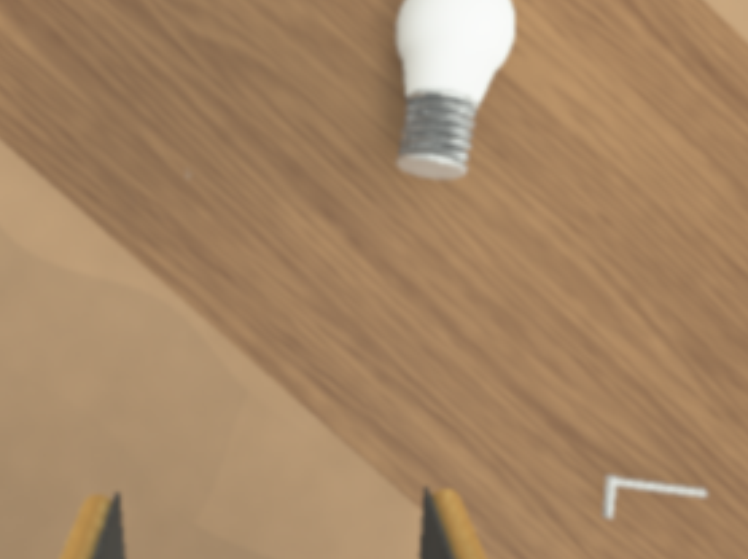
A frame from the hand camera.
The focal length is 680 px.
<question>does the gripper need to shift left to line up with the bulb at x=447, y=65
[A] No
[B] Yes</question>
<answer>[A] No</answer>
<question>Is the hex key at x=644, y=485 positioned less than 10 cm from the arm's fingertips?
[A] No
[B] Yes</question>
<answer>[A] No</answer>
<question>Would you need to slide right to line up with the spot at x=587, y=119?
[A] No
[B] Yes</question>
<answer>[B] Yes</answer>
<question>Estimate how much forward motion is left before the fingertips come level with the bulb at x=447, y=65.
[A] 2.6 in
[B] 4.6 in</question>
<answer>[B] 4.6 in</answer>
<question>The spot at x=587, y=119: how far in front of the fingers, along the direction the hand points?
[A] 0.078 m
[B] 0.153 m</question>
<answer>[B] 0.153 m</answer>
